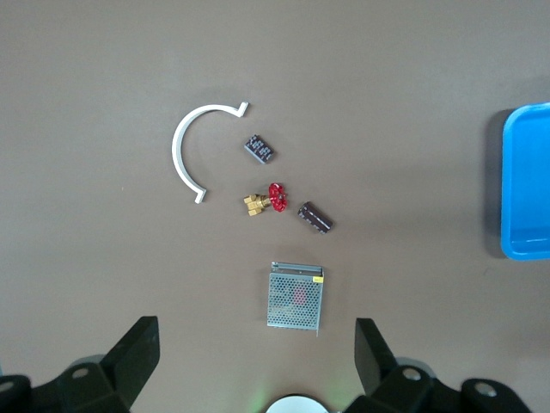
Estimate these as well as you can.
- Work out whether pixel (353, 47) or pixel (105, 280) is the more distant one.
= pixel (105, 280)
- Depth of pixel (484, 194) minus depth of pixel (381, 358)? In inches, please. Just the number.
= 18.7
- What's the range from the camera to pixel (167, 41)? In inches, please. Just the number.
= 22.6
